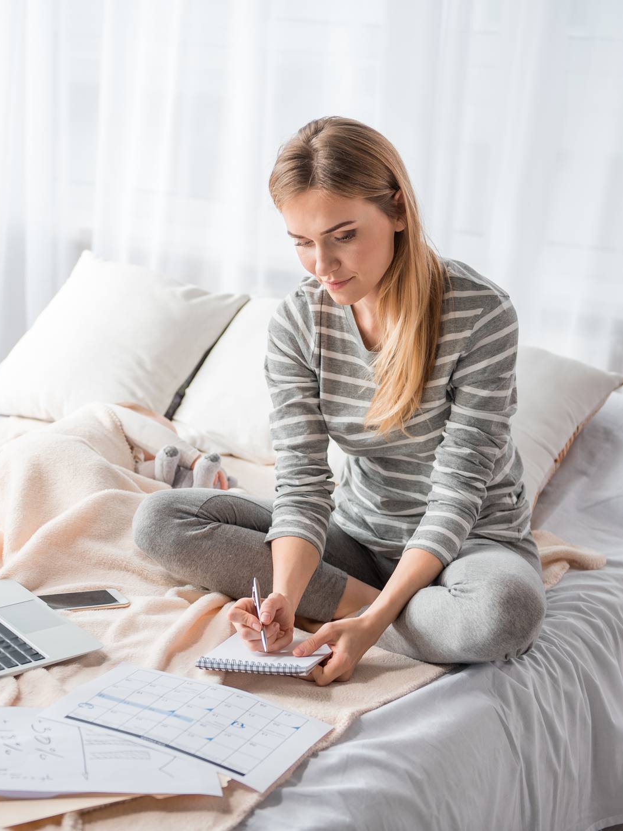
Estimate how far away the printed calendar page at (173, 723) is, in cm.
126.9
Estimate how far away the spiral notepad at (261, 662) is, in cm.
138.9
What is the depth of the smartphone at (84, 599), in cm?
159.5
